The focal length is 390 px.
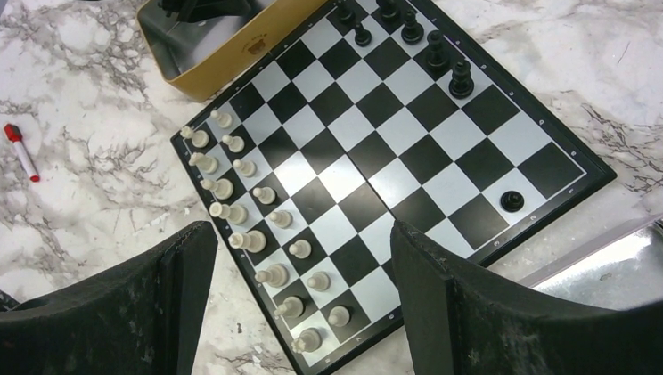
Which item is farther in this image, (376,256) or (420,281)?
(376,256)

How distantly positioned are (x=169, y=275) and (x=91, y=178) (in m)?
0.433

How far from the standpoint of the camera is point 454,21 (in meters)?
0.333

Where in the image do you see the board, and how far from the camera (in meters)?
(399, 168), 0.323 meters

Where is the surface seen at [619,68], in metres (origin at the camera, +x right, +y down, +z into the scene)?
(0.222, -0.092, 0.303)

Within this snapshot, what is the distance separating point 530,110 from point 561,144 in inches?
1.36

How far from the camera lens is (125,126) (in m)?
0.452

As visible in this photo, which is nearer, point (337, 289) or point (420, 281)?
point (420, 281)

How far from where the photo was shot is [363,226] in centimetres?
32.4

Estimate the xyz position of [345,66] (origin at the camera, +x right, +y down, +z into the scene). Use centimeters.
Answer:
(1.2, -11.2, 35.6)

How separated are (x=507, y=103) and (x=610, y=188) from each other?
0.096m

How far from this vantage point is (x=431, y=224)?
1.009 feet

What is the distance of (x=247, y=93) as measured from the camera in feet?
1.266

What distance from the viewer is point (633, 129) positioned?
0.292 m

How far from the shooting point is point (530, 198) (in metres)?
0.290

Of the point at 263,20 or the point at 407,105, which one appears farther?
the point at 263,20

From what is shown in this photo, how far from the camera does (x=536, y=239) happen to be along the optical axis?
0.297 meters

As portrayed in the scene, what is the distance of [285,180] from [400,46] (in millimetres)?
157
